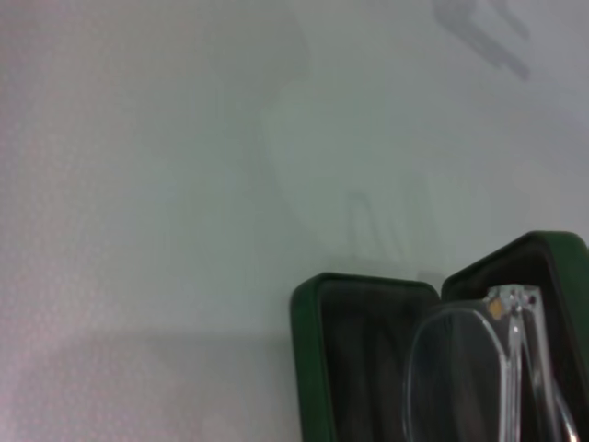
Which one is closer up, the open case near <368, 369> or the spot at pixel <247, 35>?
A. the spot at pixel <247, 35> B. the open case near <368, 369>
B
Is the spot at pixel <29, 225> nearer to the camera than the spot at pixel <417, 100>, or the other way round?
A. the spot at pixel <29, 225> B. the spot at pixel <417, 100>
A
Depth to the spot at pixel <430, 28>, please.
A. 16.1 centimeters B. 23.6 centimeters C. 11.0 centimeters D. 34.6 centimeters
D
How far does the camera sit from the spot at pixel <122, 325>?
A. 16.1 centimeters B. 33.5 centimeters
A
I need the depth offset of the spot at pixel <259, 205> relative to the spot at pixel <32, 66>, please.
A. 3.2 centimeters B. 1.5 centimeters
A
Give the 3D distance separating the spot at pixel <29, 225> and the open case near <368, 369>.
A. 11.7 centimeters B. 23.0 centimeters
A
